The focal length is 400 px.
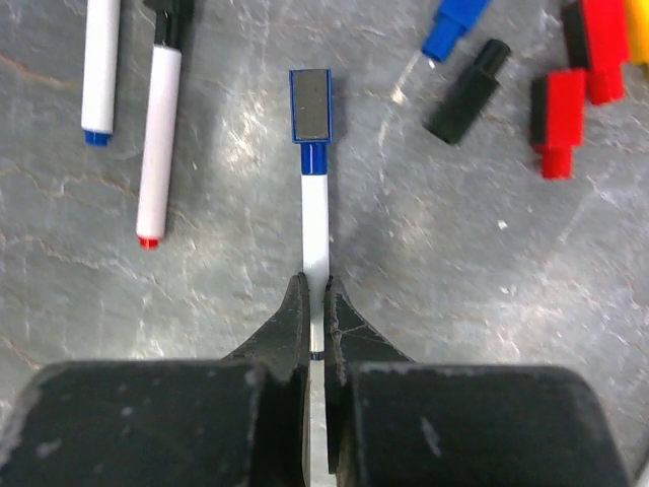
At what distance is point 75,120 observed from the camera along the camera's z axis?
0.147 m

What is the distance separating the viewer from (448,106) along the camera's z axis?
0.126 metres

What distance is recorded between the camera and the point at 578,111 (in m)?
0.123

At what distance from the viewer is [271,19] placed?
0.134 meters

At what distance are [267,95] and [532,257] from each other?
0.376 feet

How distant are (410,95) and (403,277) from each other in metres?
0.066

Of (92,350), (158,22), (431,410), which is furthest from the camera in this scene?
(92,350)

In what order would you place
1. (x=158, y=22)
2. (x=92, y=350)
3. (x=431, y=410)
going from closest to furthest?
(x=431, y=410) < (x=158, y=22) < (x=92, y=350)

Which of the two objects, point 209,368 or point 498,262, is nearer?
point 209,368

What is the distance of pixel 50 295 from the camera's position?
166mm

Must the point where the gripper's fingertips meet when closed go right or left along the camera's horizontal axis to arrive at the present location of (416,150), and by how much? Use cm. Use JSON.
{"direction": "right", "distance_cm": 3.5}

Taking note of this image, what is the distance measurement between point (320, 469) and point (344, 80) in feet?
0.391

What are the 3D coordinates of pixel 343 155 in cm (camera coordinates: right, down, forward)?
(0.7, -3.2, 14.3)

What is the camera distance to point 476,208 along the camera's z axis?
14.5 cm

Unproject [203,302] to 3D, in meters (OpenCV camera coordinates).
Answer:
(-0.049, 0.024, 0.162)

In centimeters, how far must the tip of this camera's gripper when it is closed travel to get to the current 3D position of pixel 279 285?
1.8

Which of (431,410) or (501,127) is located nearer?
(431,410)

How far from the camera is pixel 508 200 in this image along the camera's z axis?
0.143 metres

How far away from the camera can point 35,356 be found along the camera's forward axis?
174mm

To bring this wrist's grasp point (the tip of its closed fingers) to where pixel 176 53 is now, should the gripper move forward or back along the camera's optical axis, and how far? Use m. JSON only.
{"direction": "back", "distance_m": 0.019}

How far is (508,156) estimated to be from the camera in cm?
14.0

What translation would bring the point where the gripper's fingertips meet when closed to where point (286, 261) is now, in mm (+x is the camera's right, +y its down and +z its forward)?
(-13, -10, 5)

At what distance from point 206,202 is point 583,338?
0.157m

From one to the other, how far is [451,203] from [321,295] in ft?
0.201

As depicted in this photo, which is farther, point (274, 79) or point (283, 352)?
point (274, 79)

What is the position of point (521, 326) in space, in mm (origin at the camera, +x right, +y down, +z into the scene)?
(78, 32, 155)

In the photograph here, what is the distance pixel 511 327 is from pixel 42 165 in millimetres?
194
